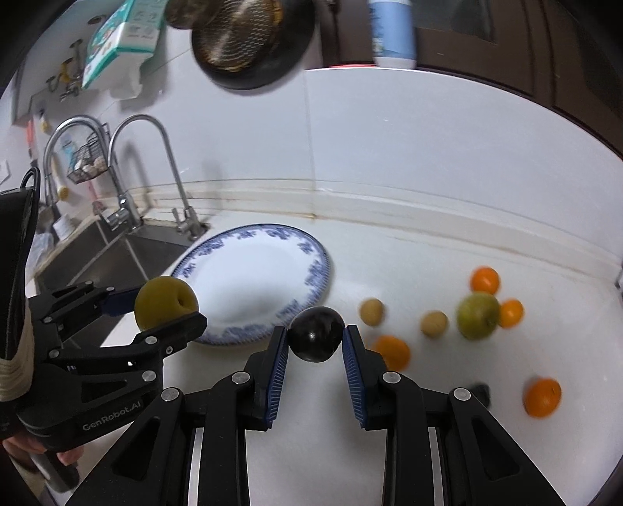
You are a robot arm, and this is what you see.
How far apart, point to point, are the surface at column 315, row 269 and the surface at column 486, row 169 in cm? A rough figure will do.
29
how far away is the surface at column 227, row 291 from the camera in this shot
I need it in cm. A rough figure will do.
28
Estimate the distance between the camera and the surface at column 315, row 269. I need it in cm. A rough figure will do.
29
Between the surface at column 171, row 132 and the surface at column 185, row 398, which is further from where the shot was taken?
surface at column 171, row 132
Quick one: depth of the surface at column 113, row 337 in cm? A rough figure will do.
23
Which is the far one, the surface at column 270, row 136 or the surface at column 486, row 169?
surface at column 270, row 136
